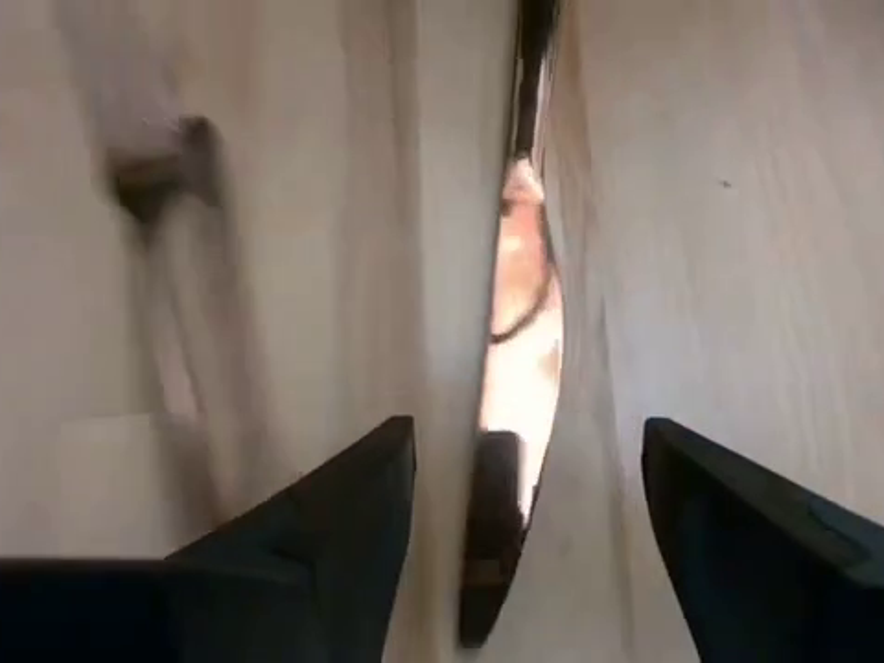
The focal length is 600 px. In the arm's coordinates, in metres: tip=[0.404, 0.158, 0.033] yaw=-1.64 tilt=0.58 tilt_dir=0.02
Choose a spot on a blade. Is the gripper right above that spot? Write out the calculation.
Blade: pixel (518, 293)
Spot straight below the gripper: (527, 444)
Error right in the picture ~ -0.002 m
Error up in the picture ~ 0.039 m
Picture right, in the arm's axes = (cos(yaw), sin(yaw)) = (cos(-1.64), sin(-1.64)) = (-0.069, -0.998)
Picture up, in the arm's axes = (-sin(yaw), cos(yaw)) = (0.998, -0.069)
Move = error right * picture right + error up * picture up = -0.002 * (-0.069, -0.998) + 0.039 * (0.998, -0.069) = (0.039, -0.001) m
Target = tip + move = (0.404, 0.158) + (0.039, -0.001) = (0.443, 0.157) m
Length of the move = sqrt(0.039**2 + (-0.001)**2) = 0.039 m
Lined up (within 0.02 m)? 0.039 >= 0.02, so no
